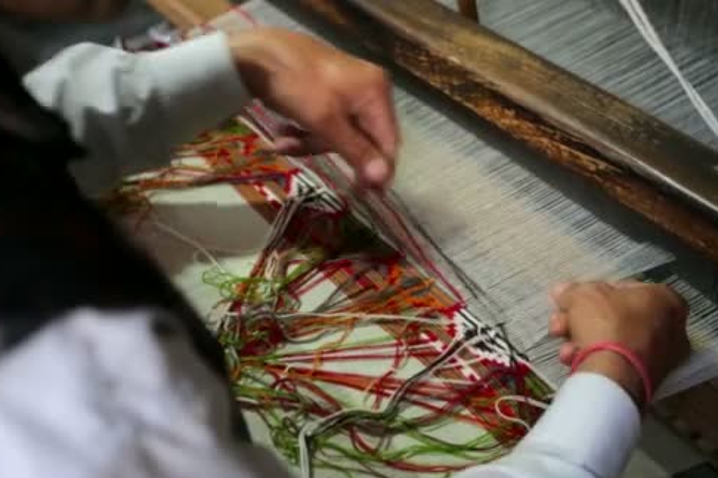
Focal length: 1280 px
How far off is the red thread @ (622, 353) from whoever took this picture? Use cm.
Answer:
101.3 centimetres.
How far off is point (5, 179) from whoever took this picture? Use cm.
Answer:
68.2 centimetres.
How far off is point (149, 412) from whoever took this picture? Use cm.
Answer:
66.7 centimetres.
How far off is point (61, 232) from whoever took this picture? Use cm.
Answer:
67.7 centimetres.
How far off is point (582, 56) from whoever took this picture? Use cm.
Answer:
132.1 centimetres.
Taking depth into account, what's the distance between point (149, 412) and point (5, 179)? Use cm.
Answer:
14.7 centimetres.
